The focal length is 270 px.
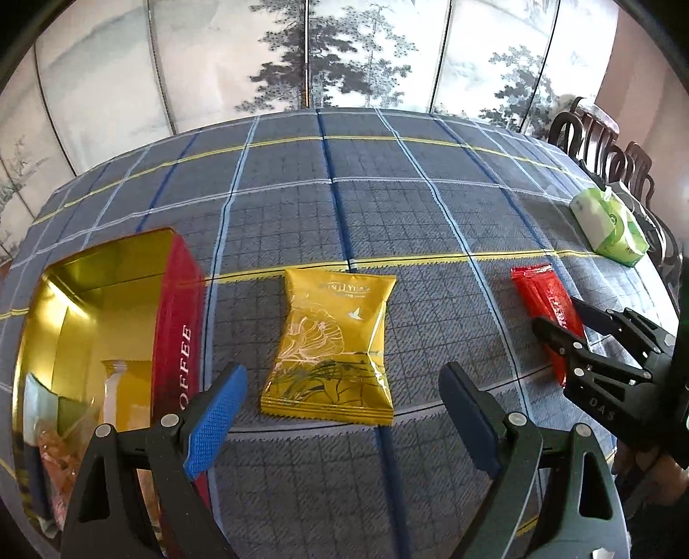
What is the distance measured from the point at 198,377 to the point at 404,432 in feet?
0.416

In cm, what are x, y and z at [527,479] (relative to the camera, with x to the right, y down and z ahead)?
(4.6, 4.6, 4.1)

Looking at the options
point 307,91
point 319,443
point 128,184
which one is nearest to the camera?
point 319,443

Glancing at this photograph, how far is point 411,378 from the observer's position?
0.150 meters

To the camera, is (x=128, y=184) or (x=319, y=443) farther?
(x=128, y=184)

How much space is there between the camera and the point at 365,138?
31.4 centimetres

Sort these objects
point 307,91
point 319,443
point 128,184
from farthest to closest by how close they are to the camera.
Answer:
point 307,91, point 128,184, point 319,443

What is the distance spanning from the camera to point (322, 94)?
27.29 inches

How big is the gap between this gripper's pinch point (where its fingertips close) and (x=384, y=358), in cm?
3.7

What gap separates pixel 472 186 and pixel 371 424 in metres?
0.274

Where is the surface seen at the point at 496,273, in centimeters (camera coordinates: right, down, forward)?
(12.9, -1.6, 19.8)

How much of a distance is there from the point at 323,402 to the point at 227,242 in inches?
5.81

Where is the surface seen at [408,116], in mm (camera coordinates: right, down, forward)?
(113, -310, 382)

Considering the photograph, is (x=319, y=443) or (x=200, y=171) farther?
(x=200, y=171)

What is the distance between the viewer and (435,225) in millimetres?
223

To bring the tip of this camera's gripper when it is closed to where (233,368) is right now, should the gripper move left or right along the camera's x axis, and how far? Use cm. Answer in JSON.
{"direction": "left", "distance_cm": 4.5}

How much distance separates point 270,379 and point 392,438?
76mm

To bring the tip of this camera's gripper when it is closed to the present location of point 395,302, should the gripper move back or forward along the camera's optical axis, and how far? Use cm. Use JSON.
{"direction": "forward", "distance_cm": 4.8}

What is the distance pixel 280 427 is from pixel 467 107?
121.8cm

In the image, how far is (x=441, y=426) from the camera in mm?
134

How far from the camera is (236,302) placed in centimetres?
17.3

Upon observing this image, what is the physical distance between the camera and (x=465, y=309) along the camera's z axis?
178 mm

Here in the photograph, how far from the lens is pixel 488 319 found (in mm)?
174

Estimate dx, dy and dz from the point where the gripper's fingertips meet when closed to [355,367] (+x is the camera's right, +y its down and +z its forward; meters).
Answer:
(0.007, 0.005, 0.007)

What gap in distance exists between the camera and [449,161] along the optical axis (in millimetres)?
296

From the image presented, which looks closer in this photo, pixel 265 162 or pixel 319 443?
pixel 319 443

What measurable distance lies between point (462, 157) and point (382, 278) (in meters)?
0.266
